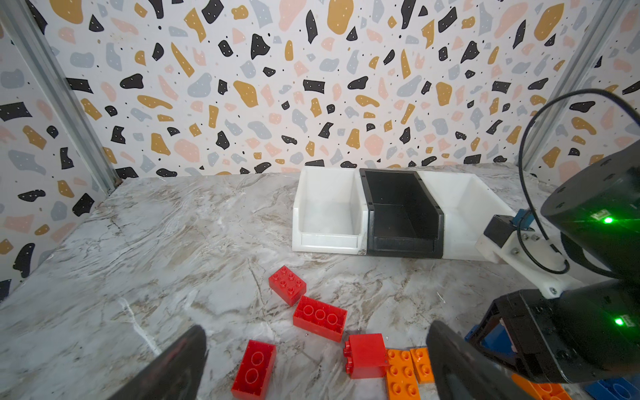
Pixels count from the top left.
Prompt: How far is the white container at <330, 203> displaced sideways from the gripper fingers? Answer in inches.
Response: Right 1.5 inches.

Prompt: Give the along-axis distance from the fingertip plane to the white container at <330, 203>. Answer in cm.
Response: Around 39.7 centimetres.

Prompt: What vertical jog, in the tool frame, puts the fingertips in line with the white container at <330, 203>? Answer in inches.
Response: Down 4.9 inches.

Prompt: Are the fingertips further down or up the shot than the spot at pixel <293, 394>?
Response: Up.

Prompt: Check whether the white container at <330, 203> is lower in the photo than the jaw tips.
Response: No.

